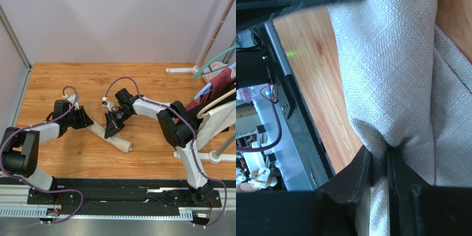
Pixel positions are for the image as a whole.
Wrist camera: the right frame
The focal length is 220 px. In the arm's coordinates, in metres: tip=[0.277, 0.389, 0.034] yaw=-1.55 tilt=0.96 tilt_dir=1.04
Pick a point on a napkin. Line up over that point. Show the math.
Napkin: at (394, 67)
Where the gripper would land: (400, 139)
Offset right in the image ≈ 0.021 m (as if seen from straight overhead; perspective puts the point's pixel left of the landing spot)
Offset up in the image ≈ 0.058 m
Image right, in the arm's axes = (cos(yaw), sin(yaw)) = (cos(-1.55), sin(-1.55)) = (0.021, -1.000)
Image up, in the arm's axes = (-sin(yaw), cos(yaw)) = (1.000, 0.021)
Move = offset right * image right + offset up * image up = 0.021 * (0.021, -1.000) + 0.058 * (1.000, 0.021) = (0.058, -0.020) m
Goal = tip + move = (0.277, 0.389) + (0.058, -0.020) = (0.335, 0.369) m
Length of the move = sqrt(0.058^2 + (-0.020)^2) = 0.061 m
Already lined up (within 0.02 m)? 0.061 >= 0.02, so no
